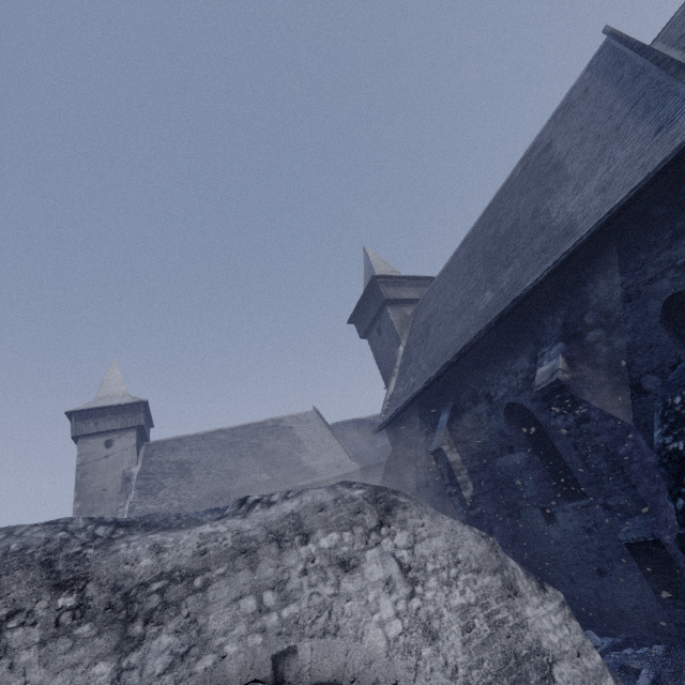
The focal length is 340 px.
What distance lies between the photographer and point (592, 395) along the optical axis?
22.7 ft

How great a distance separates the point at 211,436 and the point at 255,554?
79.0 ft

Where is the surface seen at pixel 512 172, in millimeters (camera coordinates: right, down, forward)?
(6509, -6509, 13141)

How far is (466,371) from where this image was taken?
10.7m

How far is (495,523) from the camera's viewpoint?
9.29 meters

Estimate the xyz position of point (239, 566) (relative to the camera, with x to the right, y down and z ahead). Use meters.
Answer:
(-0.74, 1.60, 2.44)

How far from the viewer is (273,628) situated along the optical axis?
2283 mm

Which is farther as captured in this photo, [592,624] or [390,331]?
[390,331]

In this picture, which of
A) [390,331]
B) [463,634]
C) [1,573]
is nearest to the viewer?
[1,573]

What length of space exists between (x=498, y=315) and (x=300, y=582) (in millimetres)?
8012

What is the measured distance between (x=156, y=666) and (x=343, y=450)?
22.4 meters

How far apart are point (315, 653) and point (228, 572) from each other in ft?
2.53

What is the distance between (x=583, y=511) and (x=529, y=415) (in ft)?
7.86

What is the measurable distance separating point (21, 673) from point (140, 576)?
0.66m

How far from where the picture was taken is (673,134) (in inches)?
230

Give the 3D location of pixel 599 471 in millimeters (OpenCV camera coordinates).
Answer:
(4771, 2390, 6348)

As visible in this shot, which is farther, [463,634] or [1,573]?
[463,634]

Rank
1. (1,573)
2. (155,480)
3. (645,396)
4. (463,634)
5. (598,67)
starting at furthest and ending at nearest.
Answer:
(155,480), (598,67), (645,396), (463,634), (1,573)

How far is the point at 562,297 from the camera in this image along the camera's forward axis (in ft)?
25.6

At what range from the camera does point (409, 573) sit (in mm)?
2637

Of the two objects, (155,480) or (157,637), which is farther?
(155,480)

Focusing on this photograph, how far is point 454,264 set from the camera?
50.6 ft

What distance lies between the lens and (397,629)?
2420mm
